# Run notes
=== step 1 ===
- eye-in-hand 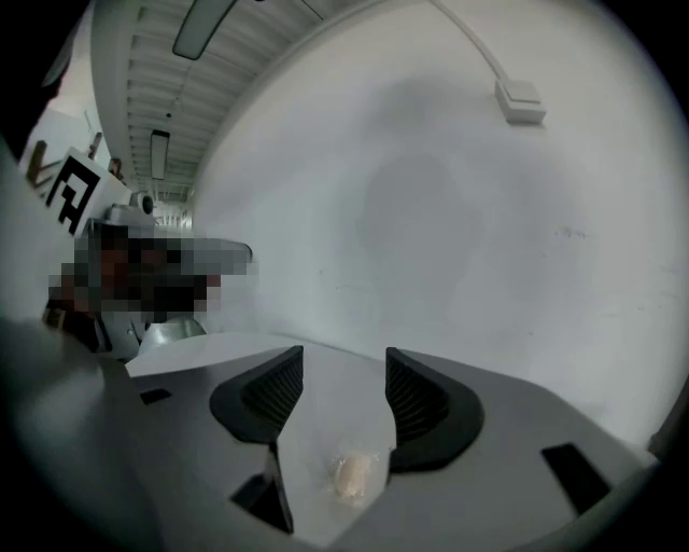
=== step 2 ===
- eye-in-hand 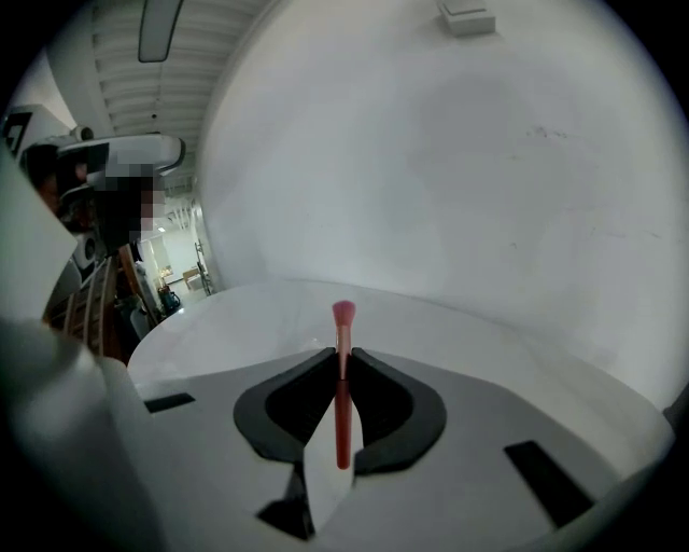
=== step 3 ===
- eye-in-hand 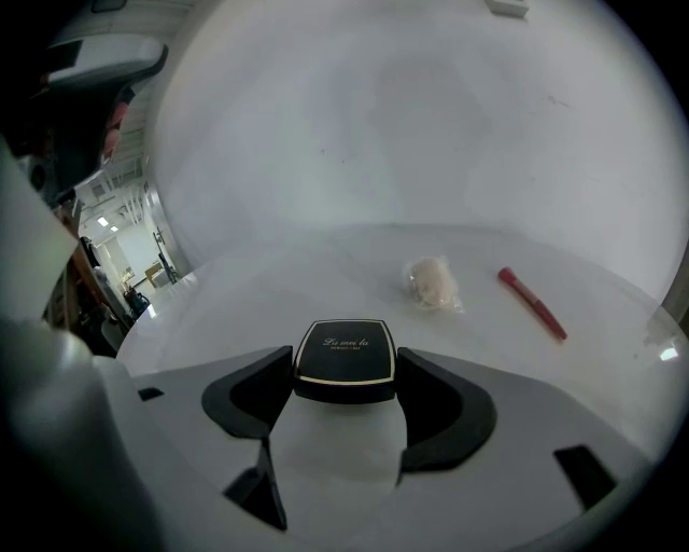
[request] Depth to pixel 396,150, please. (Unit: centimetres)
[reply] approx. 31.2 centimetres
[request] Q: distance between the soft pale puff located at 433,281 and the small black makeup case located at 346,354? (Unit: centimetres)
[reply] approx. 12.5 centimetres
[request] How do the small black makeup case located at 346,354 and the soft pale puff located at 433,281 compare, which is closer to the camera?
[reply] the small black makeup case
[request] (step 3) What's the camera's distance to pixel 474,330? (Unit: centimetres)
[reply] approx. 13.7 centimetres
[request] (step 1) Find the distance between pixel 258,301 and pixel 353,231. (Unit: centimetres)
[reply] approx. 59.9 centimetres
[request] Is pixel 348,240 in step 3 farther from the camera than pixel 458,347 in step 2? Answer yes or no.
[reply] yes
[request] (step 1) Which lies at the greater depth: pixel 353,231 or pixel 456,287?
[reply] pixel 353,231
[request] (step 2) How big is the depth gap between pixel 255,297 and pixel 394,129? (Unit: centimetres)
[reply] approx. 26.2 centimetres
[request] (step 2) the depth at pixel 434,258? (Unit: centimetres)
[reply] approx. 30.0 centimetres
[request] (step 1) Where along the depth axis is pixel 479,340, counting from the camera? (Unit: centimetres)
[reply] approx. 25.5 centimetres
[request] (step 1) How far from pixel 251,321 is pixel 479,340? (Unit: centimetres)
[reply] approx. 95.9 centimetres
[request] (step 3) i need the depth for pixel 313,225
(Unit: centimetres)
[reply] approx. 53.5 centimetres
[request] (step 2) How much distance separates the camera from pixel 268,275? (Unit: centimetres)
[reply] approx. 85.7 centimetres
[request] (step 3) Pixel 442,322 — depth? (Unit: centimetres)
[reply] approx. 15.5 centimetres
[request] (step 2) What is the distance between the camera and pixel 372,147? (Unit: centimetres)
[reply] approx. 29.2 centimetres
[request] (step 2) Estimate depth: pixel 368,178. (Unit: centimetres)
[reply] approx. 32.5 centimetres
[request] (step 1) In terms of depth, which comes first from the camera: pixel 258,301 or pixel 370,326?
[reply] pixel 370,326
